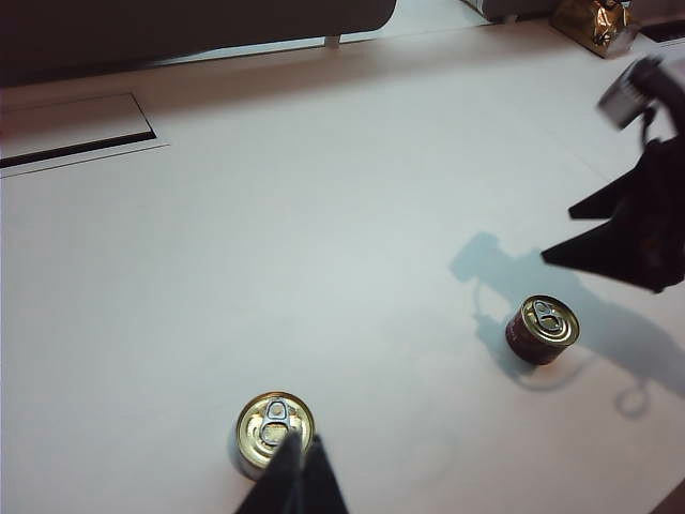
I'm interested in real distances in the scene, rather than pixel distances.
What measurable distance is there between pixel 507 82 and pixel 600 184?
24.5cm

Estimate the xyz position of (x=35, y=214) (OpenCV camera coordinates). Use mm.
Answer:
(-296, -41, 457)

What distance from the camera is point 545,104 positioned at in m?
0.77

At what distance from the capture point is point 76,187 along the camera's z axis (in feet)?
1.60

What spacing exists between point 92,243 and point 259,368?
199 millimetres

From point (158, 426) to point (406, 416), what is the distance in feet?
0.62

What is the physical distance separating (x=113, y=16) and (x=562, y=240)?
0.58m

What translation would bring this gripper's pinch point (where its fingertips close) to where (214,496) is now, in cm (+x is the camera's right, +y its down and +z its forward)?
(-8.5, 12.6, 24.1)

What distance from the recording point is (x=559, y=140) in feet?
2.34

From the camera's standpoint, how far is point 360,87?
0.70 m

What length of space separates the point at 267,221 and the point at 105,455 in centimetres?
25.6

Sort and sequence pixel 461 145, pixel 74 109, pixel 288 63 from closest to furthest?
1. pixel 74 109
2. pixel 461 145
3. pixel 288 63

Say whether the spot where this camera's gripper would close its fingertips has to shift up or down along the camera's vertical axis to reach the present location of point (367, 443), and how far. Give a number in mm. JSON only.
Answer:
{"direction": "down", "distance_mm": 106}

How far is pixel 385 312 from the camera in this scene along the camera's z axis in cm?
46.0

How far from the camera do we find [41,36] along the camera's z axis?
529 millimetres

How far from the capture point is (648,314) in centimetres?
52.2

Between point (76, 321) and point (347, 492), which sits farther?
point (76, 321)

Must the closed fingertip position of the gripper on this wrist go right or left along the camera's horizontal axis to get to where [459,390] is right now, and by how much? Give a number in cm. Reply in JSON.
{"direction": "right", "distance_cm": 10.3}

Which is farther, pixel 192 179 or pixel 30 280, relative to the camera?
pixel 192 179

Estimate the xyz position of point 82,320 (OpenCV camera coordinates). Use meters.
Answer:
(-0.220, 0.051, 0.400)

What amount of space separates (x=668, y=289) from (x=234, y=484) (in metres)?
0.50

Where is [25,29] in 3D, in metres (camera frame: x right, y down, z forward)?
(-0.347, -0.244, 0.515)

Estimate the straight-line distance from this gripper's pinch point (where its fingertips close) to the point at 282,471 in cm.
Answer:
1.1

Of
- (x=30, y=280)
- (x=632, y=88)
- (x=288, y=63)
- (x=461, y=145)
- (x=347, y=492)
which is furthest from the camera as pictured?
(x=288, y=63)

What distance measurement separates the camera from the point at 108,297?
41.7 centimetres

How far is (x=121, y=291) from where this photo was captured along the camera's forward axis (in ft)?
1.39

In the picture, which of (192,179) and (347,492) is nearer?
(347,492)
